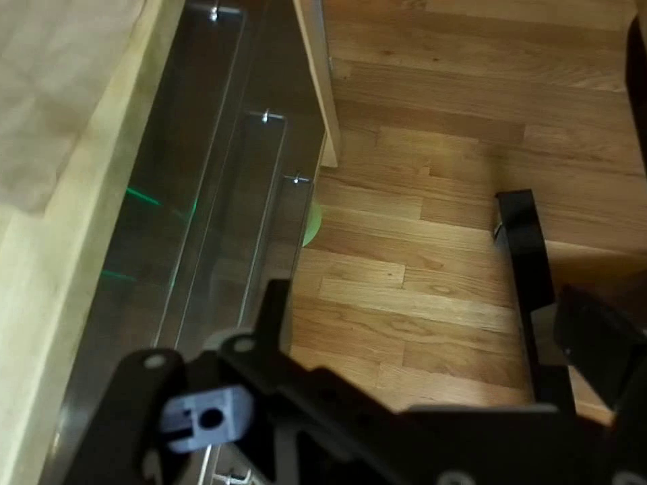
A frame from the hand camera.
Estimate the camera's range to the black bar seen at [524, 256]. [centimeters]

106.8 centimeters

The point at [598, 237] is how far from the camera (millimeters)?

1160 millimeters

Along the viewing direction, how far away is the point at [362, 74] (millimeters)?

1312 millimeters

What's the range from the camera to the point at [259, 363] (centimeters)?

10.8 centimeters

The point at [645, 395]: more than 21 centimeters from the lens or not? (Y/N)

N

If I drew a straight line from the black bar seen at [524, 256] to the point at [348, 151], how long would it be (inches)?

19.4 inches

